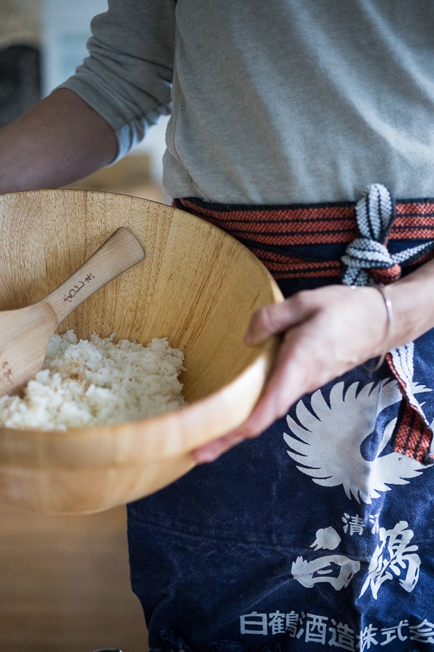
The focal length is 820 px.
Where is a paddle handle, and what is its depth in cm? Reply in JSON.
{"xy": [96, 272], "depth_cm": 62.8}
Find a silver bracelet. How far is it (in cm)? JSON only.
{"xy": [388, 326], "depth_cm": 55.2}
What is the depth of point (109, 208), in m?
0.644
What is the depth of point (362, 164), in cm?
59.7
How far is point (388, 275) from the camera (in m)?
0.604
